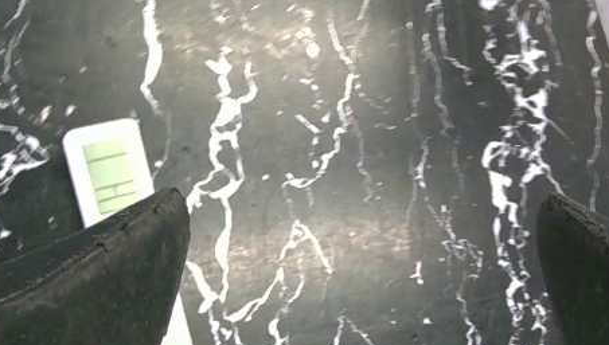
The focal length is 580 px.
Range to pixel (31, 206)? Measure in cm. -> 32.1
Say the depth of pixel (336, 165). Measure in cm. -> 36.7
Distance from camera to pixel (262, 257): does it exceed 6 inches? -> yes
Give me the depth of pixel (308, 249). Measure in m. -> 0.368
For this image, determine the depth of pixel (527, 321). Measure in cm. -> 42.4
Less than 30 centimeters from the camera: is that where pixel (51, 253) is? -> yes
